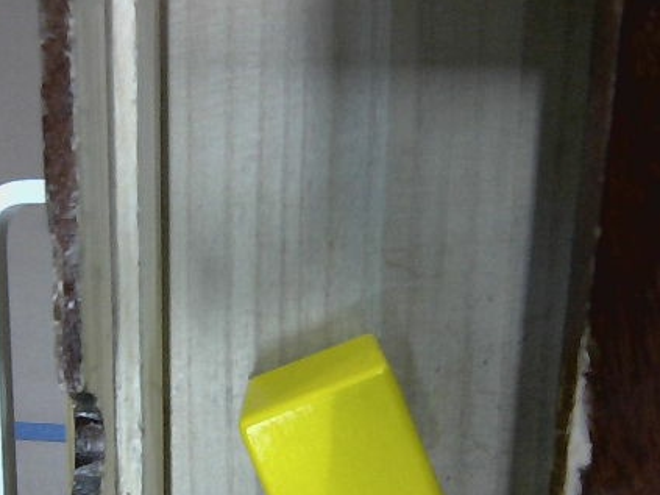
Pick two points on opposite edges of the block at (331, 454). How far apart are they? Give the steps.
Physical size ≈ 4.8 cm
Opposite edges: (261, 483), (412, 422)
Size in pixels = √((412 - 261)² + (483 - 422)²) = 163 px
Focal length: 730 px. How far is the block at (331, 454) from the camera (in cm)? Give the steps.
Distance from the camera = focal length × physical size / size in pixels = 730 × 4.8 / 163 = 21.5 cm
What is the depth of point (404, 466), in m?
0.215
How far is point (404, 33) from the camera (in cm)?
23.7
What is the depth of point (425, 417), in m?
0.256
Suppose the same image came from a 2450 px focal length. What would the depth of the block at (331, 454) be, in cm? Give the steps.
Distance from the camera = focal length × physical size / size in pixels = 2450 × 4.8 / 163 = 72.1 cm
